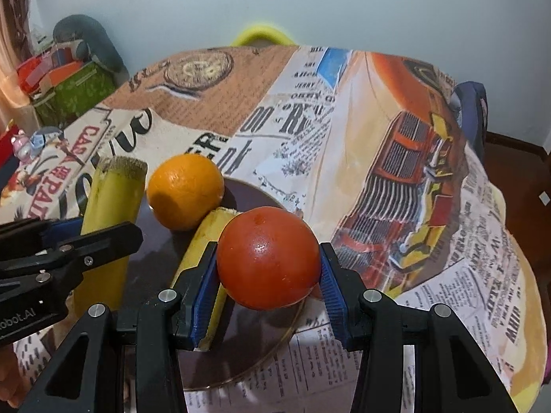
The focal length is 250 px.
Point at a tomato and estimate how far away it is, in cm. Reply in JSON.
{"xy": [269, 257], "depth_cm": 9.1}
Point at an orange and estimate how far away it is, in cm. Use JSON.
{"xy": [185, 187], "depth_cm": 17.2}
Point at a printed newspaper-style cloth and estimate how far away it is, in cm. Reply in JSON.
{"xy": [354, 139], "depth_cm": 25.1}
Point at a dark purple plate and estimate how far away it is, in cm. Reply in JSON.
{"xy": [246, 337], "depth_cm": 14.1}
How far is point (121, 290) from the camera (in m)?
0.128
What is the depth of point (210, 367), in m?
0.124
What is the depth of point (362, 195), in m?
0.212
